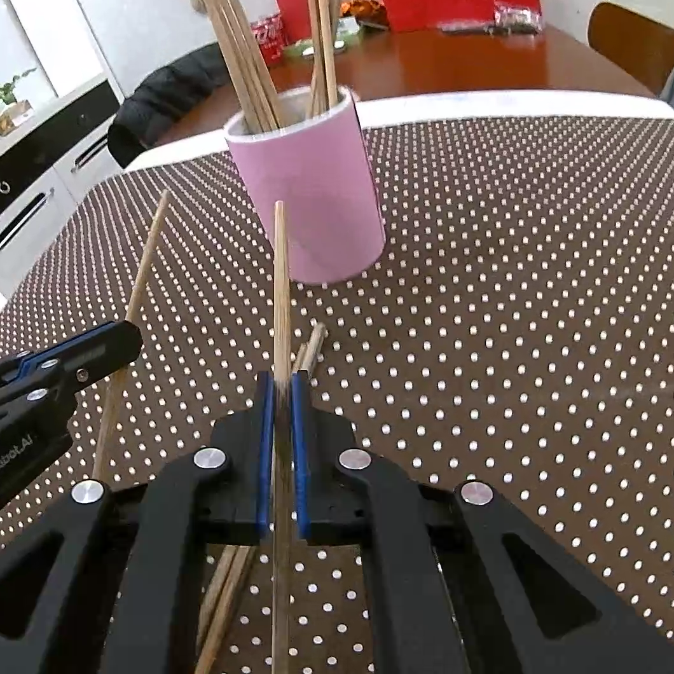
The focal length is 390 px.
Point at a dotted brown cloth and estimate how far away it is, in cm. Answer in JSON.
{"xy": [564, 327], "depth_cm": 17.0}
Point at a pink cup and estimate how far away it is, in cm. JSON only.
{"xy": [313, 163], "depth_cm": 20.1}
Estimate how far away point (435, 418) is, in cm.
16.8
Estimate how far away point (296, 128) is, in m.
0.187
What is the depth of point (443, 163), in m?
0.311
